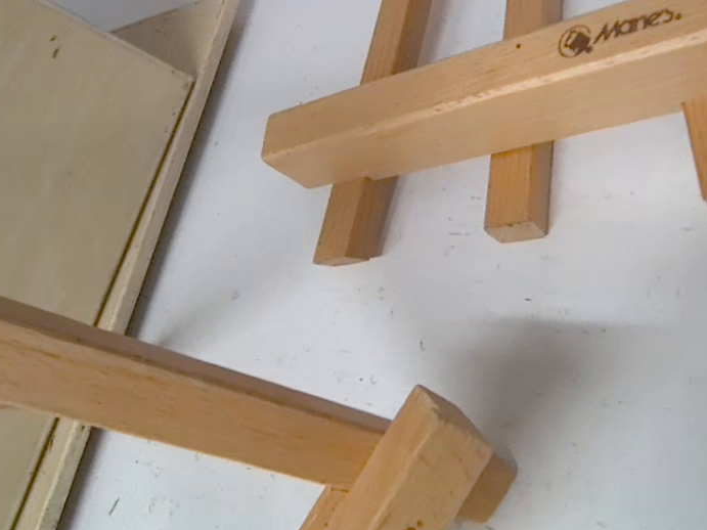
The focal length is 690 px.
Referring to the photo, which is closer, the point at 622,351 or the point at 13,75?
the point at 622,351

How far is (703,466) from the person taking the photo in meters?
0.177

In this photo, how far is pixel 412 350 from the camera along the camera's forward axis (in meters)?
0.260

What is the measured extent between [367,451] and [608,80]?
12.2cm

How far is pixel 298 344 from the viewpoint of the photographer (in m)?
0.302

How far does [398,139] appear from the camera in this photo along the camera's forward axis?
0.819 ft

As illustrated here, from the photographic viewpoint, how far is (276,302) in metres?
0.322

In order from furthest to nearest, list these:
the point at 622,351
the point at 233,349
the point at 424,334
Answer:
the point at 233,349 → the point at 424,334 → the point at 622,351

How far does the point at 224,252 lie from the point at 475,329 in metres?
0.160

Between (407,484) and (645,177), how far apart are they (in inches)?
4.90

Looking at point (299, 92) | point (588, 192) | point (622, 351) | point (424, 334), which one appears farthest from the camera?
point (299, 92)

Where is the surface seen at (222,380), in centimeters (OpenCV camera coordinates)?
(-3.1, 2.7, 18.2)

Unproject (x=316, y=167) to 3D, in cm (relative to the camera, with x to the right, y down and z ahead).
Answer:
(-1.2, -3.6, 27.8)

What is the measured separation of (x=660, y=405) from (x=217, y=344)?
21.1 cm

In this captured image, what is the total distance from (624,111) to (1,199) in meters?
0.296

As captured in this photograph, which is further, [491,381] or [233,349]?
[233,349]

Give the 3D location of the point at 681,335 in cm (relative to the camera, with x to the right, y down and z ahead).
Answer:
(9.9, 2.0, 19.4)

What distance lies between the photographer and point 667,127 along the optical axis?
0.725 ft

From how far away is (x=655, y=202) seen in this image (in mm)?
214

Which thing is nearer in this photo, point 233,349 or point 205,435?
point 205,435

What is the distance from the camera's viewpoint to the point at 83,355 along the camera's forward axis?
0.171 m

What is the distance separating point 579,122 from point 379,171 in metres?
0.085

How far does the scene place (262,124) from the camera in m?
0.383
